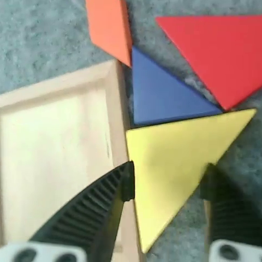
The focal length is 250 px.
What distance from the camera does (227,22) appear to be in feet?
0.40

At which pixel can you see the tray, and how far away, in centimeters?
[119, 104], 14.6 centimeters

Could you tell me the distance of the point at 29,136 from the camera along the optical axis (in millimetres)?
185

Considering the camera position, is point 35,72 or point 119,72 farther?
point 35,72

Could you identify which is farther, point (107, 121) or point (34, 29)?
point (34, 29)

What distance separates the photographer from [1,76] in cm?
20.6

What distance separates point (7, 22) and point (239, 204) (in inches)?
8.55

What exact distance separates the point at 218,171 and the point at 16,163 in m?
0.14

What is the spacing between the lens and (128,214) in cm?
13.7

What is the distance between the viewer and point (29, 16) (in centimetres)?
19.9

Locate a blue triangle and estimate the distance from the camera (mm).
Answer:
(161,95), 134 mm

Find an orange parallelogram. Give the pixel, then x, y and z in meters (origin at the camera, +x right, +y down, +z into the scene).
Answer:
(110,28), at (-0.013, -0.064, 0.155)

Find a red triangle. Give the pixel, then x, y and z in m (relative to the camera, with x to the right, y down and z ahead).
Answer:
(240,49), at (0.054, -0.040, 0.117)

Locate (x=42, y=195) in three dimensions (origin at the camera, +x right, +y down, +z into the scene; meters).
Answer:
(-0.060, 0.044, 0.174)

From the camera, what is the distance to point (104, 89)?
0.16 meters

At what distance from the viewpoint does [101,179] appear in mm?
110

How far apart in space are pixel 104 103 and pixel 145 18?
0.192 feet

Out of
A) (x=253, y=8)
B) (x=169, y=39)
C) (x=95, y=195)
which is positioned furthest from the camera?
(x=169, y=39)

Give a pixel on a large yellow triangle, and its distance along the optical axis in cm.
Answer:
[175,153], 12.9 cm

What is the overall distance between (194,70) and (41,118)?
114 millimetres

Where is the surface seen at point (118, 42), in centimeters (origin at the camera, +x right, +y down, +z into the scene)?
(-0.8, -5.4, 15.1)

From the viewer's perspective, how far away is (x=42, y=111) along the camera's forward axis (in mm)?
182
